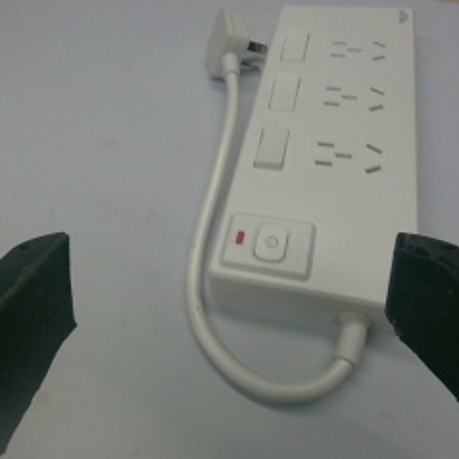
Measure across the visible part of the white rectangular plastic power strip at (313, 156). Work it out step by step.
Real size ≈ 8.4 cm
Edges: (243, 145), (416, 173)
Apparent size = √((416 - 243)² + (173 - 145)²) = 175 px
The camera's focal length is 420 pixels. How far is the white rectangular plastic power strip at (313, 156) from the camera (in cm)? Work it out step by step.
Distance = focal length · real size / apparent size = 420 · 8.4 / 175 = 20.2 cm
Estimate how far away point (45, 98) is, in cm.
30.6
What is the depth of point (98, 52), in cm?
33.1
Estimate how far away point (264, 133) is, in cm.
22.2
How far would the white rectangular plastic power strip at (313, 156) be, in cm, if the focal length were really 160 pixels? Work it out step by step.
Distance = focal length · real size / apparent size = 160 · 8.4 / 175 = 7.7 cm
